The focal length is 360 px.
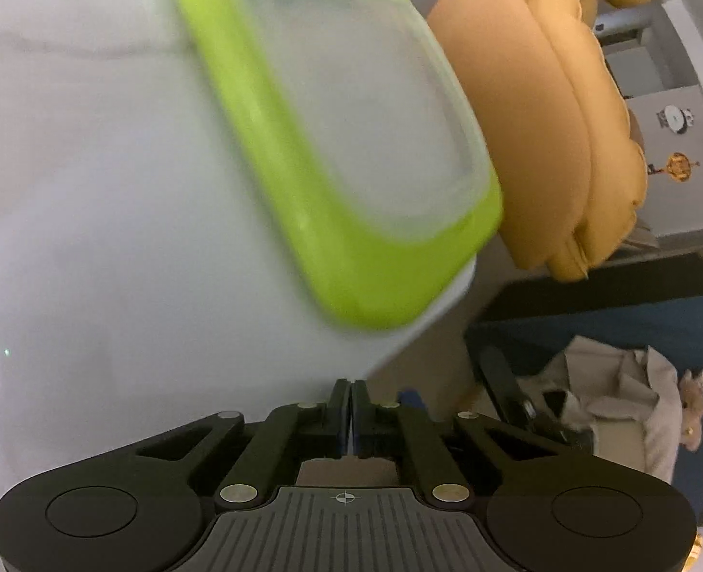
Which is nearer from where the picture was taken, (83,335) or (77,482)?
(77,482)

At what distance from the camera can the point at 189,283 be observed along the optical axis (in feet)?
0.397

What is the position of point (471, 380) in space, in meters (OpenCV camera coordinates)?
(0.402, 0.311, 1.131)

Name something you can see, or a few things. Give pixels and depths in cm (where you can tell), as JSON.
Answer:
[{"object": "white table", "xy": [79, 249], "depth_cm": 9.2}, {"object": "mustard-yellow cushioned chair", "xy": [537, 128], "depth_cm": 42.0}, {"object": "beige garment", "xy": [623, 403], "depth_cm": 59.8}, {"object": "green-rimmed container", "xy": [344, 176]}]

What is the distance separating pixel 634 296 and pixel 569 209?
0.601 metres

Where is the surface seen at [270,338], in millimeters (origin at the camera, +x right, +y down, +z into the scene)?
(-33, 21, 144)

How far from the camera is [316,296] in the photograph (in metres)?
0.160

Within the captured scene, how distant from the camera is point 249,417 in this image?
133mm

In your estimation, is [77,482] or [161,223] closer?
[77,482]

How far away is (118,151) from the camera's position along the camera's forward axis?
0.341 feet

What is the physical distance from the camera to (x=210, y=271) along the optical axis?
12.8 cm

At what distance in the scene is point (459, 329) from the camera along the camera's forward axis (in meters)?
1.136

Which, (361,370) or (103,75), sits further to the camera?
(361,370)

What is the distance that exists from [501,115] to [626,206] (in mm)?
226

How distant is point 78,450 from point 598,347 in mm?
1062

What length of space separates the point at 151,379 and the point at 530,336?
1.072 m

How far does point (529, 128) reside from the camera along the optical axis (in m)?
0.431

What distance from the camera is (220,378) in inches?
4.97
